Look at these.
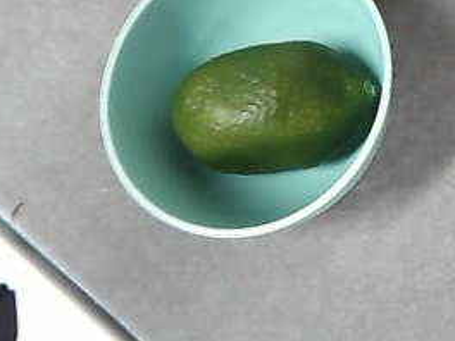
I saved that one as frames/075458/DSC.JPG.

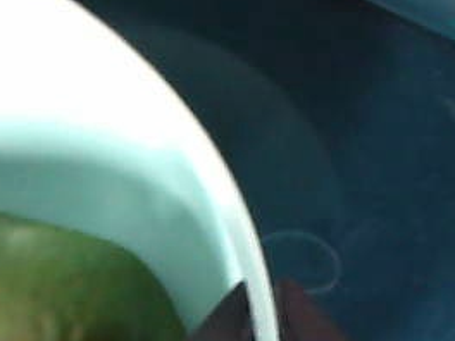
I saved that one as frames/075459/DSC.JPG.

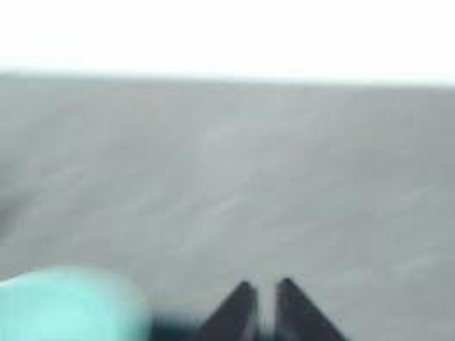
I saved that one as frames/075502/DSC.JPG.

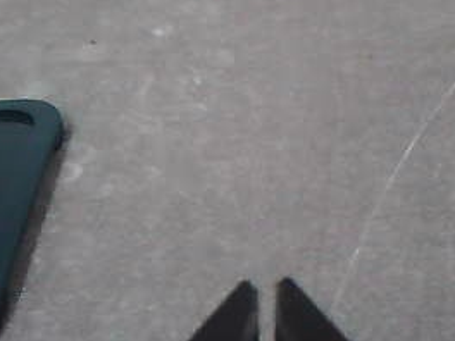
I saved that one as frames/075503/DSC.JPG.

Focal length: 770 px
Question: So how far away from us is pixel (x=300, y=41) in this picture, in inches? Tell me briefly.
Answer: Depth: 16.9 inches.

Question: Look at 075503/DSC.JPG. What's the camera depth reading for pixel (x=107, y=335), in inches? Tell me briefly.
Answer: 10.7 inches from the camera.

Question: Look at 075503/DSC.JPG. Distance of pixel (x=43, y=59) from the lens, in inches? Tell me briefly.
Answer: Somewhere near 17.0 inches.

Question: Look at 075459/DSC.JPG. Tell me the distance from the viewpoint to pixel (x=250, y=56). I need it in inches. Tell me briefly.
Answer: Somewhere near 6.1 inches.

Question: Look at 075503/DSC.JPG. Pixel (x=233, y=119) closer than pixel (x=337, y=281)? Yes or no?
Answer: No.

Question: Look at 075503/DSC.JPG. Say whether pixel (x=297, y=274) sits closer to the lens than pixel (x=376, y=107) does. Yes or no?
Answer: Yes.

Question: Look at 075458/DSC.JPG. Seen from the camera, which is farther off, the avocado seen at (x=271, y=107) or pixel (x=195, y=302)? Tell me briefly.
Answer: Farther: pixel (x=195, y=302)

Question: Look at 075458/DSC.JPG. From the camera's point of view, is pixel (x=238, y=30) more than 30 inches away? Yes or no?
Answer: No.

